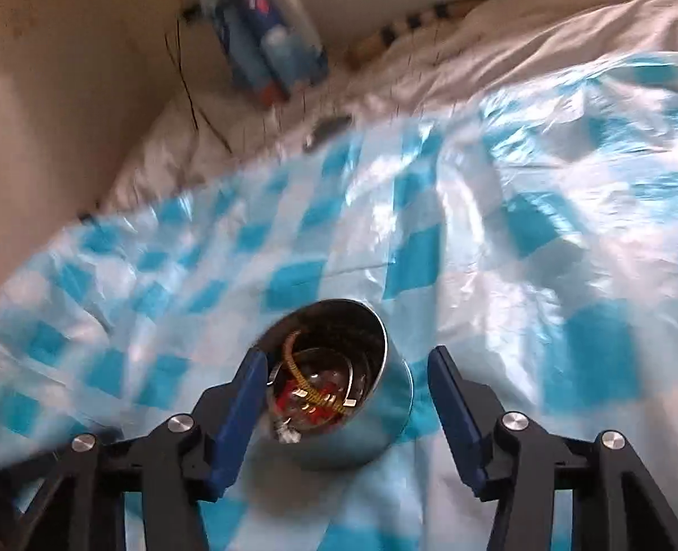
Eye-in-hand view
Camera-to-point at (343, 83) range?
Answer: 68.4 cm.
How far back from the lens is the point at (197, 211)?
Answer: 58.2 cm.
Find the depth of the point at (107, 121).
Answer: 82.4 cm.
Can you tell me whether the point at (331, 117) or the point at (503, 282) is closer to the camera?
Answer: The point at (503, 282).
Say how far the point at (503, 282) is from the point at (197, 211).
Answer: 53.6 cm.
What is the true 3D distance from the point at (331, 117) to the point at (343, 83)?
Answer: 13.5 cm.
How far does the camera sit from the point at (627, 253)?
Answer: 15.4 cm.
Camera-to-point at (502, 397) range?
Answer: 14.7 cm.
